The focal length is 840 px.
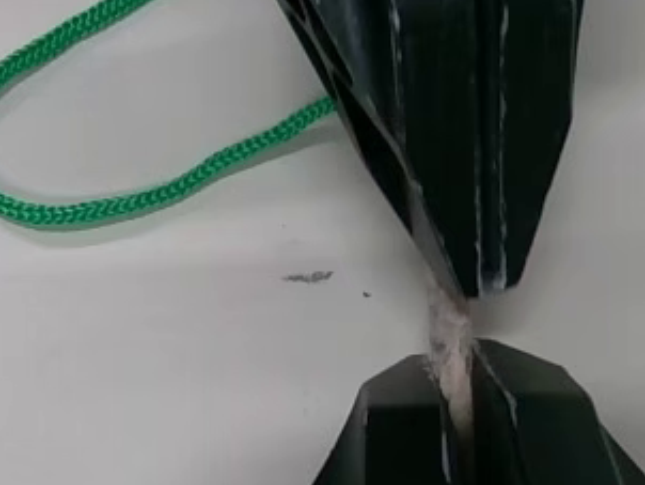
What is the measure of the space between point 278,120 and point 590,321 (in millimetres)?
49

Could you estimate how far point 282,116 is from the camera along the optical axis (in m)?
0.115

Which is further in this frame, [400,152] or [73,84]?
[73,84]

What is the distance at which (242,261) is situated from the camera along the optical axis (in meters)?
0.109

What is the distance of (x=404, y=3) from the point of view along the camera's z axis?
7.5 cm

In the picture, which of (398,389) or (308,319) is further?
(308,319)

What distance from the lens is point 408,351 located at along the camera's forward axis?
0.103 meters

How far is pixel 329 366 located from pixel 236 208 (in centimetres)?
2.5

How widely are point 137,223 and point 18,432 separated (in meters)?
0.030

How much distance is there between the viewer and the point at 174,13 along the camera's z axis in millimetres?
122

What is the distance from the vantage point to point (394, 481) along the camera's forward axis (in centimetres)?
6.5

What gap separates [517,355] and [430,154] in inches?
0.93

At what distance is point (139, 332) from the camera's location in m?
0.107

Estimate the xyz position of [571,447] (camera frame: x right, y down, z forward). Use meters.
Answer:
(0.021, 0.017, 0.069)

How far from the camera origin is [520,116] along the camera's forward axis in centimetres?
8.0

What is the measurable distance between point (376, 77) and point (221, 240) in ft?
0.130

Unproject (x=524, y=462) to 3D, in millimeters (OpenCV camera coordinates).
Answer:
(17, 18, 68)

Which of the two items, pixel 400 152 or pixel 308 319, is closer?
pixel 400 152

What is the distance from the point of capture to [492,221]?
0.273 feet

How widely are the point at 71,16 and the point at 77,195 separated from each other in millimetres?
28

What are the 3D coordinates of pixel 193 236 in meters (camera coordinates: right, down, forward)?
(-0.017, -0.001, 0.111)
